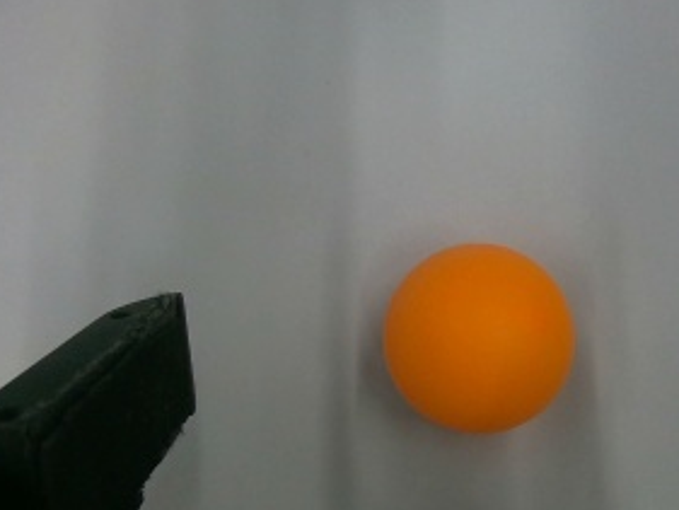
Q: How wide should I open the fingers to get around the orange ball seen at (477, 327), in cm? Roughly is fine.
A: approximately 4cm
